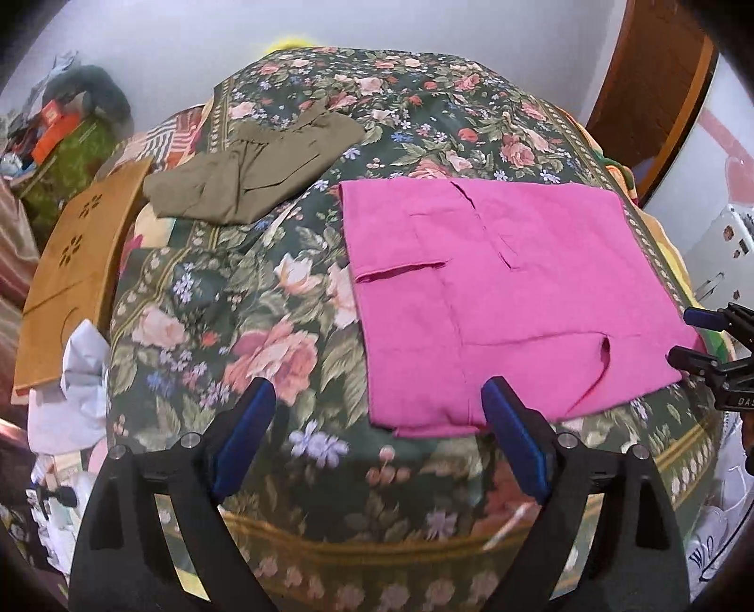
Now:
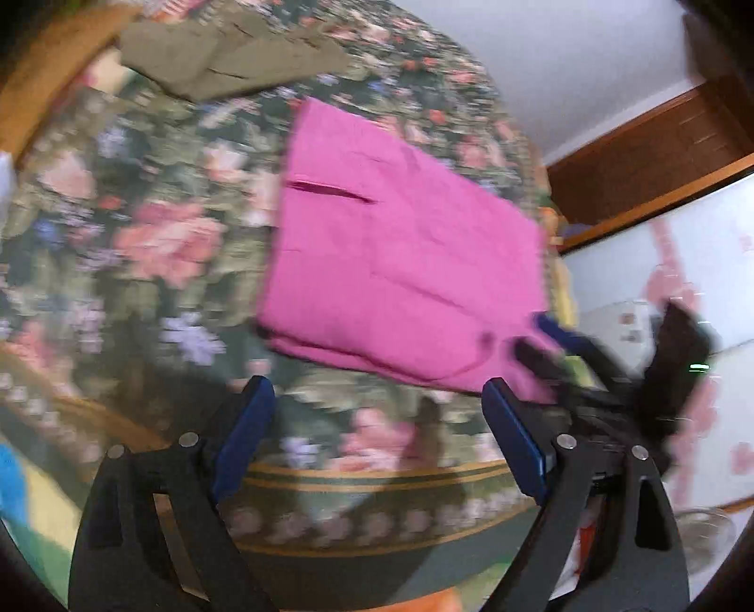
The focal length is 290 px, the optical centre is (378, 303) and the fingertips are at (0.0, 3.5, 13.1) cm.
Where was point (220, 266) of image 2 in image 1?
[325, 372]
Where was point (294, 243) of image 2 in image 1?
[381, 339]
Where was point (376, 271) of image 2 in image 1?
[467, 340]
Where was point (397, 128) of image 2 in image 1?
[435, 168]
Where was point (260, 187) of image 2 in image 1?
[334, 286]
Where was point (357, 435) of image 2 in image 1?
[493, 494]
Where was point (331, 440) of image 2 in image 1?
[470, 505]
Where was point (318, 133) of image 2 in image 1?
[362, 216]
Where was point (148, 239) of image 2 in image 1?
[251, 367]
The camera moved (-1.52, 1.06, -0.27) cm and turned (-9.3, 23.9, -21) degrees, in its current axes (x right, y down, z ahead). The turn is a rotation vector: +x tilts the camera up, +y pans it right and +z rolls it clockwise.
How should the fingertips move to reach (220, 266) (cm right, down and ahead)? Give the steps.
Match in image 1: (325, 372)
Lens distortion: too large to triangulate
Depth ≈ 12.9 cm
Right of the camera ≈ -7.9 cm
Down from the camera ≈ -1.9 cm
From the fingertips = (right, down, depth) - fingertips = (-7.9, -1.9, 12.9) - (0.0, 3.5, 13.1) = (-7.9, -5.4, -0.2) cm
Would closing now pinch that exact spot? no
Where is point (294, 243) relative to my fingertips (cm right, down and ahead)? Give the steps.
Match in image 1: (381, 339)
Lens distortion: too large to triangulate
Depth ≈ 13.1 cm
Right of the camera ≈ -4.0 cm
Down from the camera ≈ -2.8 cm
From the fingertips = (right, down, depth) - fingertips = (-4.0, -2.8, 13.1) - (0.0, 3.5, 13.1) = (-4.0, -6.3, 0.0) cm
Would closing now pinch that exact spot? no
